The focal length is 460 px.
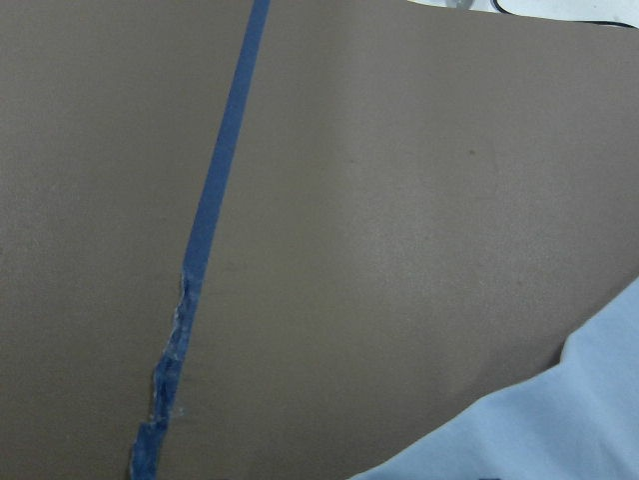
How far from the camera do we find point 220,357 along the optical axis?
0.577 feet

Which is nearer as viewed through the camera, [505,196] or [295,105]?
[505,196]

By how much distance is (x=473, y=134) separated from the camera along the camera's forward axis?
9.45 inches

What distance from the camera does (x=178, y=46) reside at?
261mm

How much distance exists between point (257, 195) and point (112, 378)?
0.10 m

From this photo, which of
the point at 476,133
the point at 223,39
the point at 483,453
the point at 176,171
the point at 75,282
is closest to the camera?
the point at 483,453

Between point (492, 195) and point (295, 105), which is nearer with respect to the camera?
point (492, 195)

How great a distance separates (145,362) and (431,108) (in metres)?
0.19

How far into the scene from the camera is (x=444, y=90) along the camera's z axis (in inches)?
10.03

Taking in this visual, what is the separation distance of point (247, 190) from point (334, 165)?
1.74 inches

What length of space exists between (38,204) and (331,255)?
13.2 centimetres

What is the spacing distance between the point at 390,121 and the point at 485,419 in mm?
148

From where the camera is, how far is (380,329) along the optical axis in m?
0.18

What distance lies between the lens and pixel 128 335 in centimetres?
17.8

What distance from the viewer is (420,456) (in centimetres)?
16.1

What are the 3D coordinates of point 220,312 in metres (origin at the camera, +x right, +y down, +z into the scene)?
(-0.040, 0.028, 0.185)

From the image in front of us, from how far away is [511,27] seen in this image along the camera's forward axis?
286 mm

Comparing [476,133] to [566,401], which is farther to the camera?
[476,133]

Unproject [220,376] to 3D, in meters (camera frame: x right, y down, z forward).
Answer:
(-0.037, 0.050, 0.172)

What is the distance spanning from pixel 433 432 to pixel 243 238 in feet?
0.35

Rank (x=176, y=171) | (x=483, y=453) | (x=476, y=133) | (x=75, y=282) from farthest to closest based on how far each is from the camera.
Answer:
(x=476, y=133) → (x=176, y=171) → (x=75, y=282) → (x=483, y=453)

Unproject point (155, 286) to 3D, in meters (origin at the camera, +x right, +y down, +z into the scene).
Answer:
(-0.067, 0.018, 0.188)

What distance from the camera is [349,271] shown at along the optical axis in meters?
0.20
